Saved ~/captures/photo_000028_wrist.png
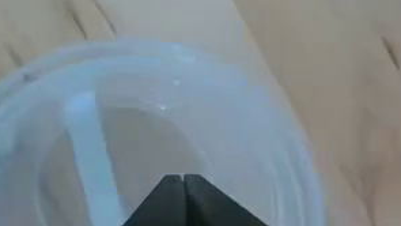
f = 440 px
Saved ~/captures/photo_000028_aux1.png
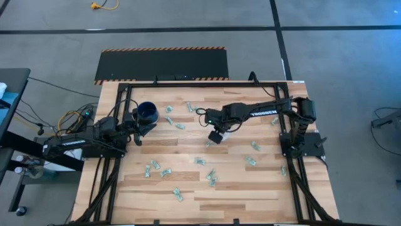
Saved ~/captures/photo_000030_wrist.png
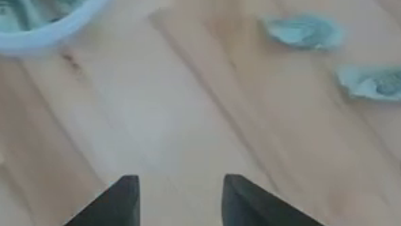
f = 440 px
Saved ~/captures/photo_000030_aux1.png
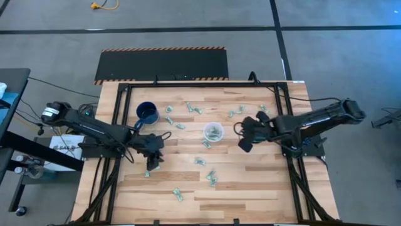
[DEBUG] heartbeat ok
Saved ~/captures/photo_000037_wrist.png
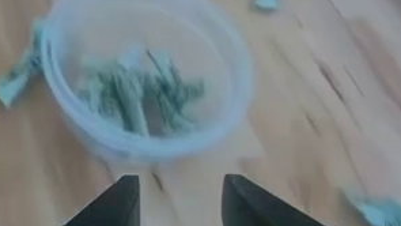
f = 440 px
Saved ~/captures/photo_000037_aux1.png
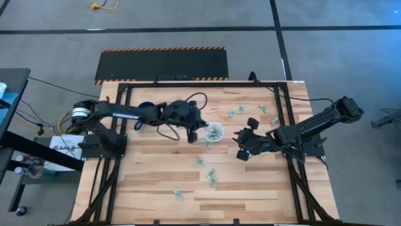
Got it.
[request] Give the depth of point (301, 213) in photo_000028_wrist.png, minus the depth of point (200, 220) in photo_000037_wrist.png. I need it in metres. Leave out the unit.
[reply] -0.058
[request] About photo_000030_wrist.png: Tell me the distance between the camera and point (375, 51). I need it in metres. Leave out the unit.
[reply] 0.288
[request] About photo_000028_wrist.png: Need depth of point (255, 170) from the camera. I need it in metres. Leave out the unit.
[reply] 0.175
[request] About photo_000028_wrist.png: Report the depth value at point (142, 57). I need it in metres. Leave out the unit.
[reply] 0.162
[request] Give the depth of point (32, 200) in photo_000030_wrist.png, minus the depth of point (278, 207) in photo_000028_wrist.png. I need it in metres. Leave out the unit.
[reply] 0.037
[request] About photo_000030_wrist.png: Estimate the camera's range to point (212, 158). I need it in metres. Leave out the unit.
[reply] 0.244
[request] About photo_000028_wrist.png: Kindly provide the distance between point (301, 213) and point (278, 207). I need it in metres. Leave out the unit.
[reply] 0.010
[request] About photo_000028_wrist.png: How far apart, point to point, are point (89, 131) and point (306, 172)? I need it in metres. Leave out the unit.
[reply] 0.086
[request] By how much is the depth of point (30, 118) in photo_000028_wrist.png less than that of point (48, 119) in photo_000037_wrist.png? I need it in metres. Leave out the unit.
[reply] 0.079
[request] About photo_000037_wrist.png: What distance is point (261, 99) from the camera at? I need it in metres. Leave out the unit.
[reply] 0.298
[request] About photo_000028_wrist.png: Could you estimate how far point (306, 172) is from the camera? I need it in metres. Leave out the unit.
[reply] 0.179
